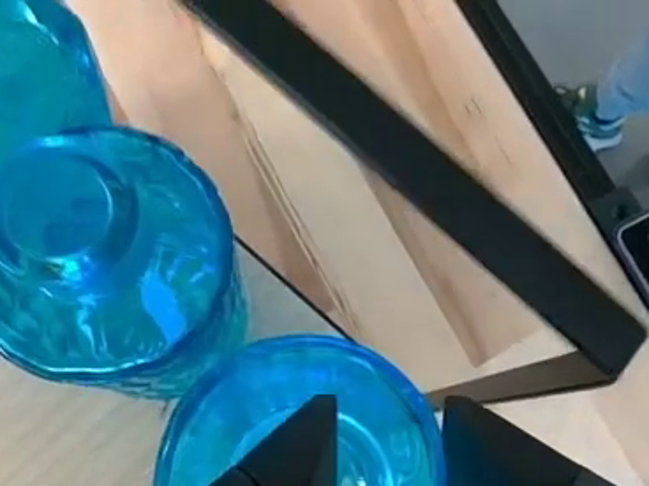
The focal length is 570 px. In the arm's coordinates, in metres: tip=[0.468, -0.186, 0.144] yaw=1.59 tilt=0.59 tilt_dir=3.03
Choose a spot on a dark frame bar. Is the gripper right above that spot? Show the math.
Dark frame bar: at (457, 203)
Spot straight below the gripper: (393, 422)
Error right in the picture ≈ 0.006 m
Error up in the picture ≈ 0.031 m
Picture right, in the arm's axes = (cos(yaw), sin(yaw)) = (cos(1.59), sin(1.59)) = (-0.019, 1.000)
Picture up, in the arm's axes = (-sin(yaw), cos(yaw)) = (-1.000, -0.019)
Move = error right × picture right + error up × picture up = 0.006 × (-0.019, 1.000) + 0.031 × (-1.000, -0.019) = (-0.031, 0.005) m
Goal = tip + move = (0.468, -0.186) + (-0.031, 0.005) = (0.437, -0.181) m
Distance to move = √((-0.031)² + 0.005²) = 0.031 m
Lined up (within 0.02 m)? 0.031 ≥ 0.02, so no
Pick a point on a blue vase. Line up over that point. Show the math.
Blue vase: at (101, 280)
Spot straight below the gripper: (393, 422)
Error right in the picture ≈ -0.061 m
Error up in the picture ≈ 0.029 m
Picture right, in the arm's axes = (cos(yaw), sin(yaw)) = (cos(1.59), sin(1.59)) = (-0.019, 1.000)
Picture up, in the arm's axes = (-sin(yaw), cos(yaw)) = (-1.000, -0.019)
Move = error right × picture right + error up × picture up = -0.061 × (-0.019, 1.000) + 0.029 × (-1.000, -0.019) = (-0.028, -0.062) m
Goal = tip + move = (0.468, -0.186) + (-0.028, -0.062) = (0.440, -0.248) m
Distance to move = √((-0.028)² + (-0.062)²) = 0.068 m
Lined up already (within 0.02 m)? 0.068 ≥ 0.02, so no
